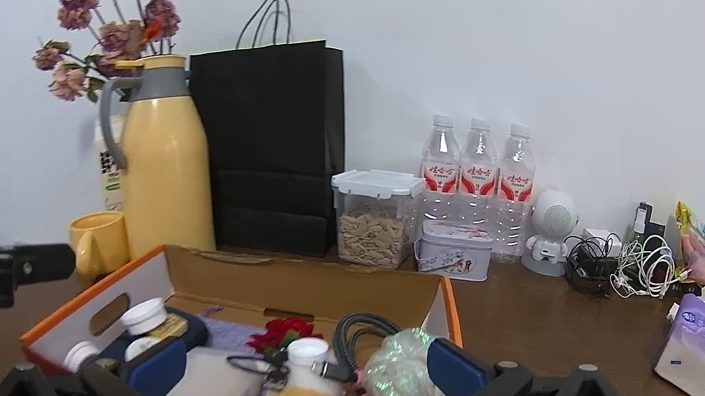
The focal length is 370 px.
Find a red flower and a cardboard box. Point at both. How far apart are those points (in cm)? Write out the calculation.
Red flower: pixel (281, 330), depth ~ 29.2 cm
Cardboard box: pixel (256, 289), depth ~ 41.5 cm
Difference in the image plane ~ 4.2 cm
Depth difference = 41.5 - 29.2 = 12.3 cm
Straight-line distance = sqrt(difference in the image plane**2 + depth difference**2) = sqrt(4.2**2 + 12.3**2) = 13.0 cm
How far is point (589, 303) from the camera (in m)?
0.424
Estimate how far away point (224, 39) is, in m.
0.609
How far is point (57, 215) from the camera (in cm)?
94.0
